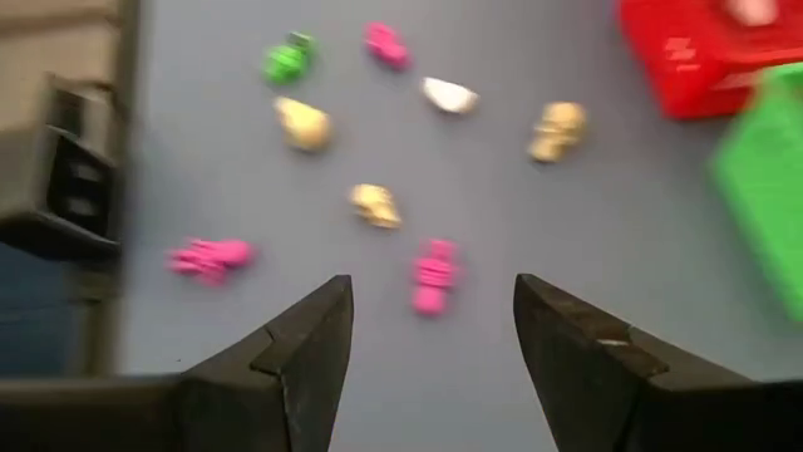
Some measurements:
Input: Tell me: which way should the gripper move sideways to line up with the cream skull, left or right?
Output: left
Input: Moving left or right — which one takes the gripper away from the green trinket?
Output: right
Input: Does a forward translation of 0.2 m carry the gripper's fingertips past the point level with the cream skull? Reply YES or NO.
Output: YES.
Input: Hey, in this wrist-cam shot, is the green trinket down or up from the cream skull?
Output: up
